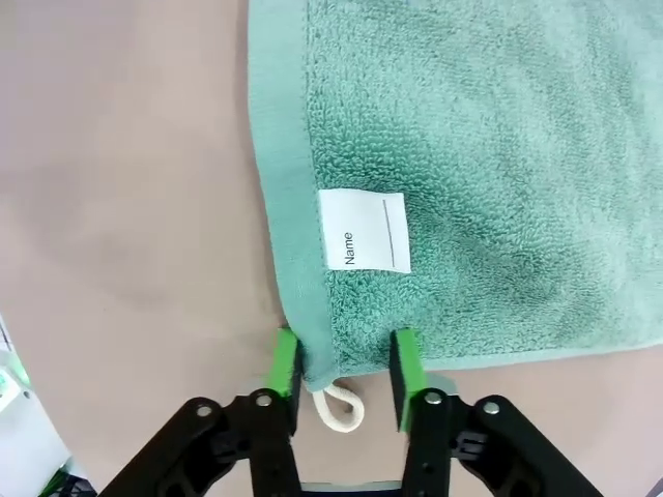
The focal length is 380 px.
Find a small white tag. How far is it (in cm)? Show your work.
Pixel: (363, 231)
Edges: (322, 231), (407, 231)
Size in pixels = 407 − 322 = 85 px
True size ≈ 2.9 cm
Depth = focal length × true size / size in pixels = 380 × 2.9 / 85 = 13.0 cm
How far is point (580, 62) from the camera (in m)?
0.109
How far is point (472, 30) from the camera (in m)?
0.106
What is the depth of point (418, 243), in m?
0.131
